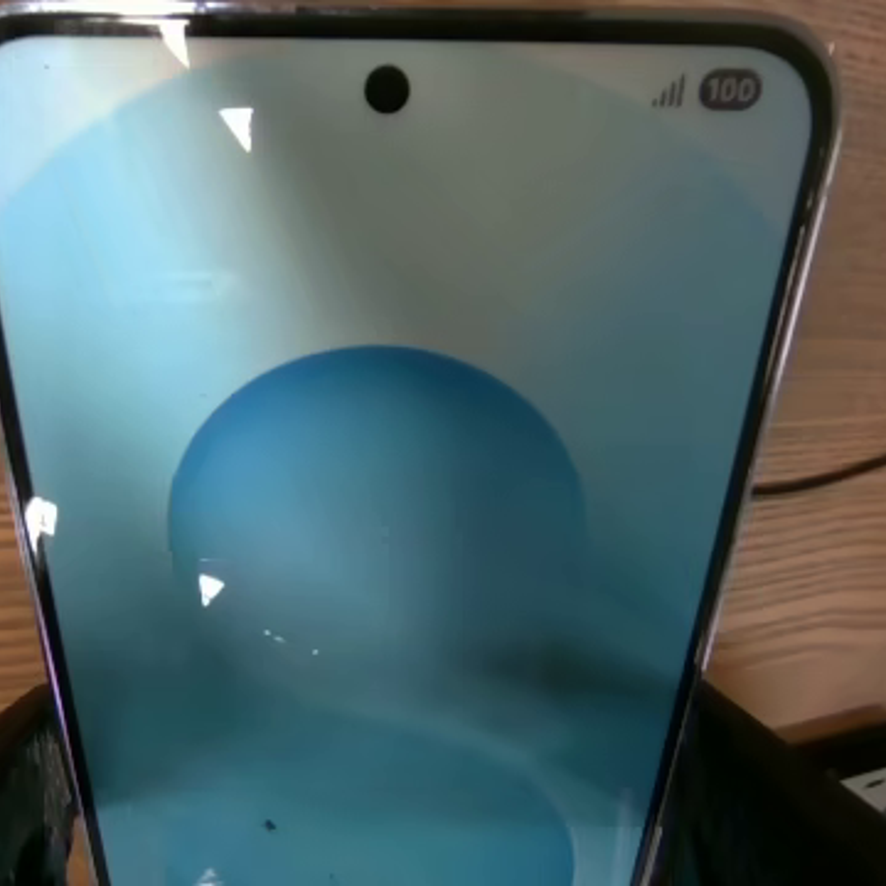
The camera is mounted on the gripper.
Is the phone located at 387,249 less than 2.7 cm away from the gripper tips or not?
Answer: no
